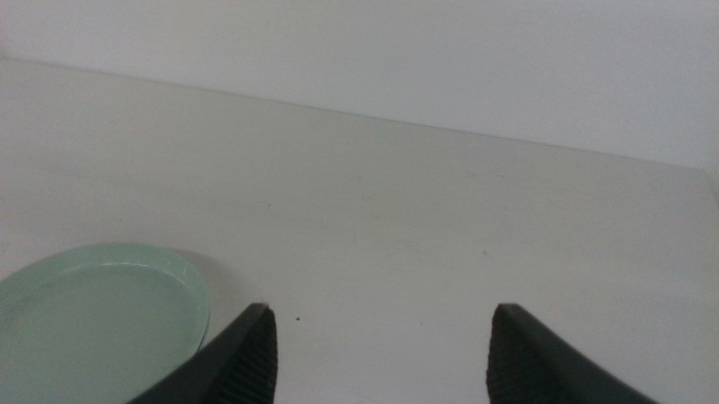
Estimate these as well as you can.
Estimate depth: pixel (x=586, y=67). 57.1 cm
What's the camera depth reading for pixel (x=375, y=210)? 52.2 cm
Pixel (x=296, y=358) is less than 90 cm from camera, true? (Y/N) Y
How far away from the viewer does pixel (x=175, y=86) sit? 74.3 cm
Which is nearer in depth, pixel (x=627, y=201) or pixel (x=298, y=267)? pixel (x=298, y=267)
How far into the scene is pixel (x=284, y=31), counting from the camera? 65.0 cm
If you measured straight from pixel (x=284, y=31) to pixel (x=298, y=267) with a ruler, what would you get? 33.9 cm
